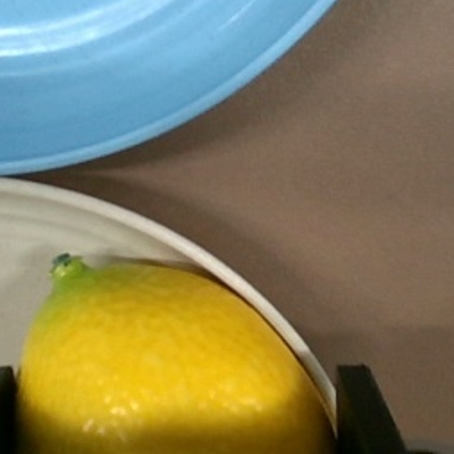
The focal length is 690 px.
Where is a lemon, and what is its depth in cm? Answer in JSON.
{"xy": [176, 431], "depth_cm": 12.0}
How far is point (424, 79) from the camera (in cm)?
16.5
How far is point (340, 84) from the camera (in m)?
0.165
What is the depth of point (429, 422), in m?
0.185
